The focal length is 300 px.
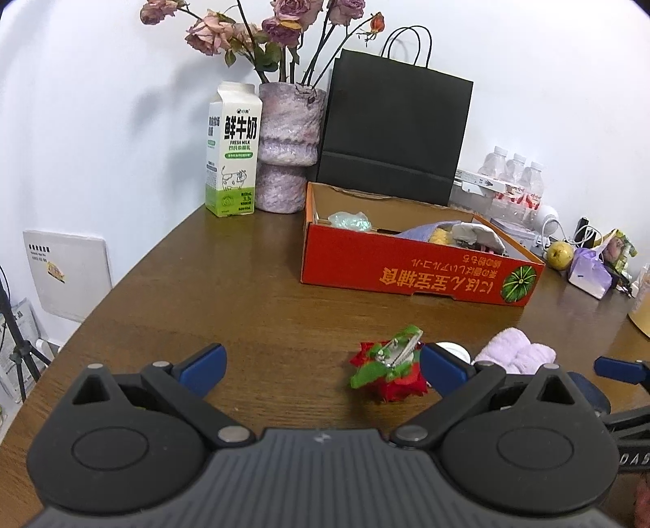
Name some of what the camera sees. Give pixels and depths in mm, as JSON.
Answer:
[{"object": "folded fluffy lilac cloth", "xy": [514, 353], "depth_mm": 188}, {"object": "red cardboard box", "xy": [410, 274], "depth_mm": 329}, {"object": "milk carton", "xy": [233, 150], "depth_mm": 450}, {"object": "black paper bag", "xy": [392, 130], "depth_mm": 484}]

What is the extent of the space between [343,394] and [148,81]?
0.731 meters

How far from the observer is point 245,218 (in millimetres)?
499

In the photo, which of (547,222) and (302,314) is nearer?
(302,314)

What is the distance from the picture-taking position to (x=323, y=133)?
1.636ft

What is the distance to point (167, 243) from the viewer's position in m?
0.375

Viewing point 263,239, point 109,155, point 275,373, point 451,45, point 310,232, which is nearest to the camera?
point 275,373

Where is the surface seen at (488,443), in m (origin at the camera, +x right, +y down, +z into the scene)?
(0.036, 0.037, 0.050)

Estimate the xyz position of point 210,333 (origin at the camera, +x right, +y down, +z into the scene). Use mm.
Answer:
(-95, 52, 239)

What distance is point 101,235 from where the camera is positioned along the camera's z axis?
26.34 inches

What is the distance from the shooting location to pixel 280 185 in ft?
1.723

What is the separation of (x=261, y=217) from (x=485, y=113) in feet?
1.817

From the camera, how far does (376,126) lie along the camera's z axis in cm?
48.3

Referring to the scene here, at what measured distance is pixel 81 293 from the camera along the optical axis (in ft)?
2.426

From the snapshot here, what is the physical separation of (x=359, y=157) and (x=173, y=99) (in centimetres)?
43.4

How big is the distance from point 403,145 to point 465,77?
27.4 cm

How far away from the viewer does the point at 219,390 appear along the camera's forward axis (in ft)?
0.618

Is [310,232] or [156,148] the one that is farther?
[156,148]
